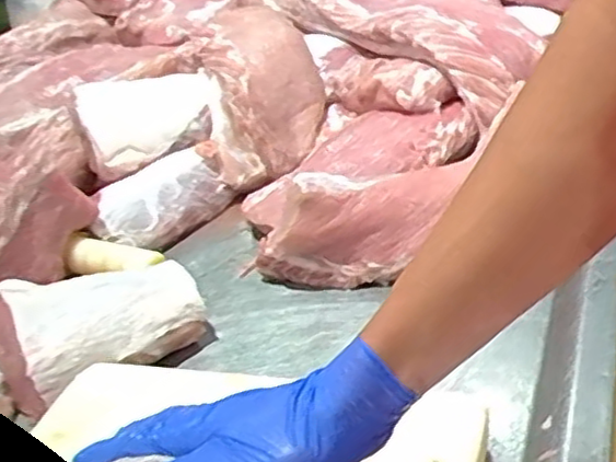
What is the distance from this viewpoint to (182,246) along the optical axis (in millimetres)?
777

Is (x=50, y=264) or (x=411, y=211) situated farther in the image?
(x=50, y=264)

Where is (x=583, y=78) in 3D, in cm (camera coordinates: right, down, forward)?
(11.4, -6.3, 31.4)

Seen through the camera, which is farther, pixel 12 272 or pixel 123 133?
pixel 123 133

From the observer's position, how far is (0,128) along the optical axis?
3.128 ft

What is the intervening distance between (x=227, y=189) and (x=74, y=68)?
315 mm

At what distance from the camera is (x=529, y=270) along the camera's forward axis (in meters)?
0.342

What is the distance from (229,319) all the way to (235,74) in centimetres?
31.0

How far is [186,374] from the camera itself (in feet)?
1.858

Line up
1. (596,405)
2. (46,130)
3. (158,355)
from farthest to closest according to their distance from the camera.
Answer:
(46,130) → (158,355) → (596,405)

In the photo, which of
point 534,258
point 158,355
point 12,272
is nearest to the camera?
point 534,258

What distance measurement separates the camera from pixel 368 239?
0.644 metres

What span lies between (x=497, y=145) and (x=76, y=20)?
94.4cm

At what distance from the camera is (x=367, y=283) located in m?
0.655

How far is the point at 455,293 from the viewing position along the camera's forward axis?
34.2 centimetres

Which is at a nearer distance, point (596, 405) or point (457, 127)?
point (596, 405)

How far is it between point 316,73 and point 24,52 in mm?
472

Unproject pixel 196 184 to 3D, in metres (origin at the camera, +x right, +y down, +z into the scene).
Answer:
(-0.118, -0.049, 0.808)

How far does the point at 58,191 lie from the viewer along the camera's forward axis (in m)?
0.724

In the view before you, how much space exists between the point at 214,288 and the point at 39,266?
164 mm

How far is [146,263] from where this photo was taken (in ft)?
2.226

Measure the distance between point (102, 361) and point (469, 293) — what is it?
33.8 cm

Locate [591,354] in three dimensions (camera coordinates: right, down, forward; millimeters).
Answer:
(188, 82, 502)
